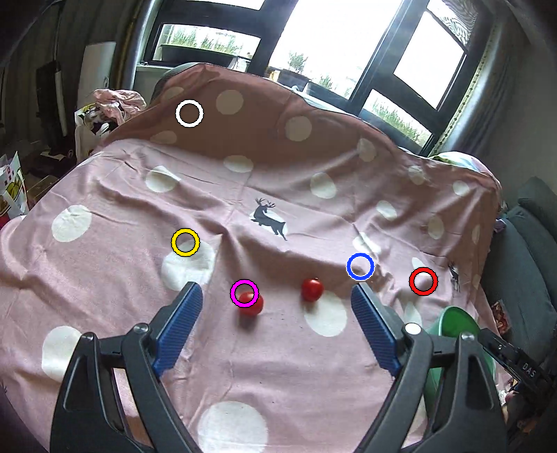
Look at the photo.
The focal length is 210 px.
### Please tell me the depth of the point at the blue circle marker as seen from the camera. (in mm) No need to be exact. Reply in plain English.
Seen from the camera, the point at the blue circle marker lies at a depth of 305 millimetres.

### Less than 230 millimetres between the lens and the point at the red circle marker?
Nope

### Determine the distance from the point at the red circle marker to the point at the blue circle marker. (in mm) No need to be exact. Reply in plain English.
Measured in 3D, the distance from the point at the red circle marker to the point at the blue circle marker is 200 millimetres.

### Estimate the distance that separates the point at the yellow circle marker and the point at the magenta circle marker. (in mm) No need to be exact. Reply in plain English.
The distance separating the point at the yellow circle marker and the point at the magenta circle marker is roughly 94 millimetres.

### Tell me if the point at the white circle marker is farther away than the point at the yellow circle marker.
Yep

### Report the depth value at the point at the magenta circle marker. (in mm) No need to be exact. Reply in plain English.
Relative to the camera, the point at the magenta circle marker sits at a depth of 222 millimetres.

